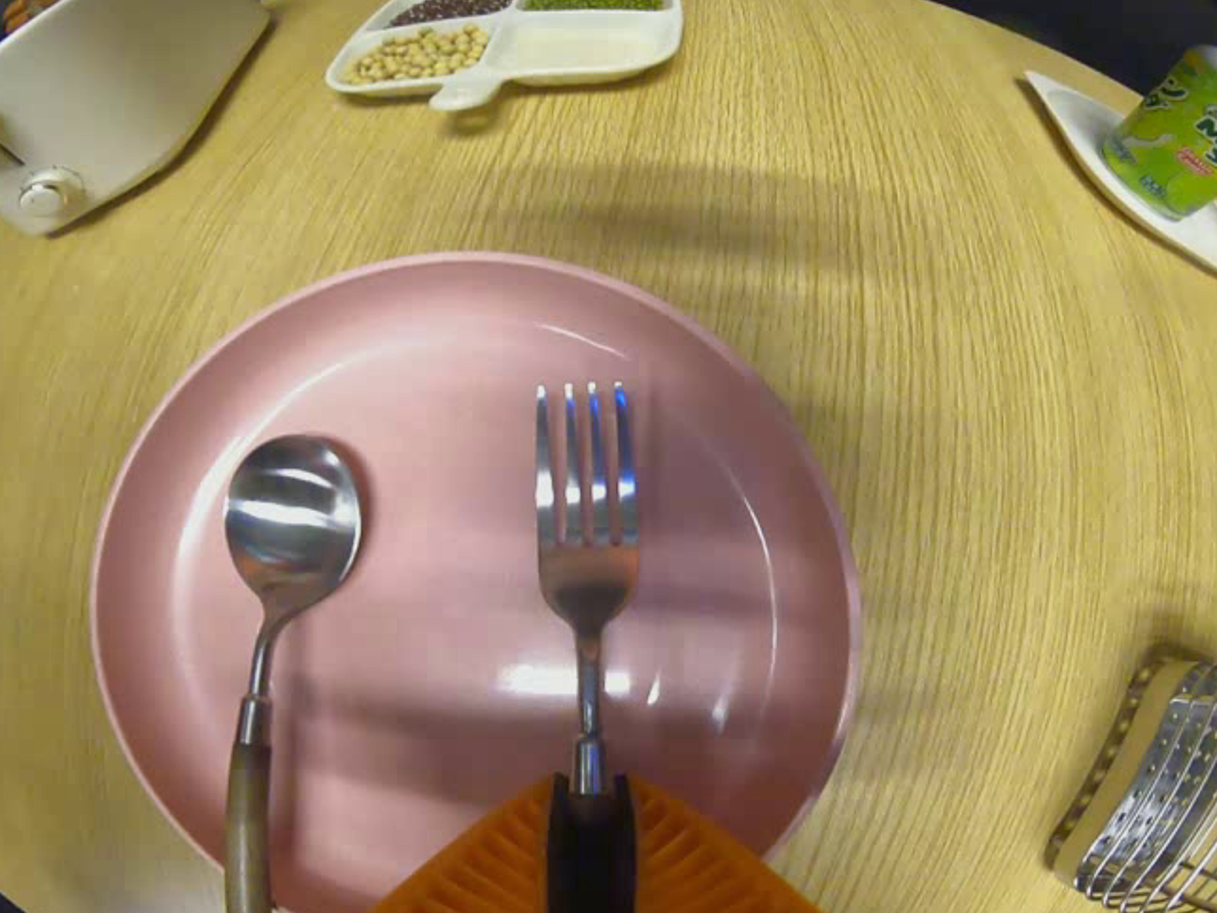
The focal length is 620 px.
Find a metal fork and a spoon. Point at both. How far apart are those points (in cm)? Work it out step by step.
Metal fork: pixel (582, 524), depth ≈ 15.0 cm
Spoon: pixel (288, 496), depth ≈ 15.6 cm
Offset across the image ≈ 8.2 cm
Depth offset = 15.6 - 15.0 = 0.6 cm
Total distance = √(offset across the image² + depth offset²) = √(8.2² + 0.6²) = 8.2 cm
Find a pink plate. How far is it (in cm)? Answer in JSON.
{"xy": [397, 363], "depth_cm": 16.6}
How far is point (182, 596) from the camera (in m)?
0.16
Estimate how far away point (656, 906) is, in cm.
8.4
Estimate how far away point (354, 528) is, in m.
0.16
